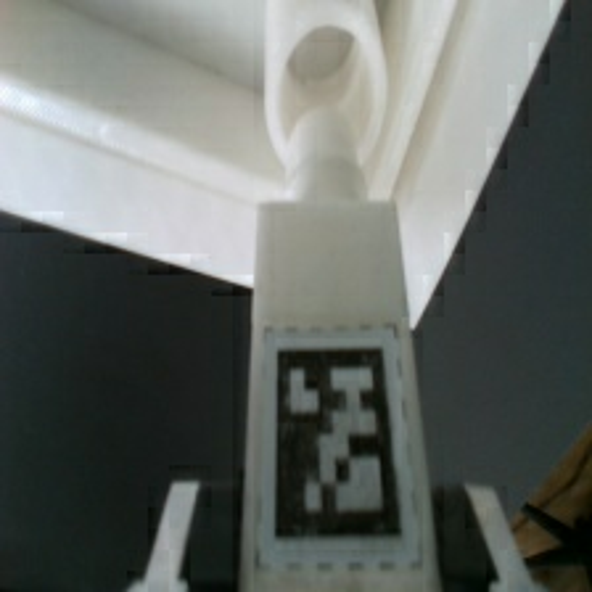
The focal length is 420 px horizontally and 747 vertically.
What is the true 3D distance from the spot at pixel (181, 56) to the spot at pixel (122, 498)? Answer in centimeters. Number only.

17.6

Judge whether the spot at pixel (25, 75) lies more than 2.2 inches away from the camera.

yes

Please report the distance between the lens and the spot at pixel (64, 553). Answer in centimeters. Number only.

27.9

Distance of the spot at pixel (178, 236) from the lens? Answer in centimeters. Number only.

13.1

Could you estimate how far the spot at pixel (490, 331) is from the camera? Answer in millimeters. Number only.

199

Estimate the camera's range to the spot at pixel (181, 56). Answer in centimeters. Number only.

13.3

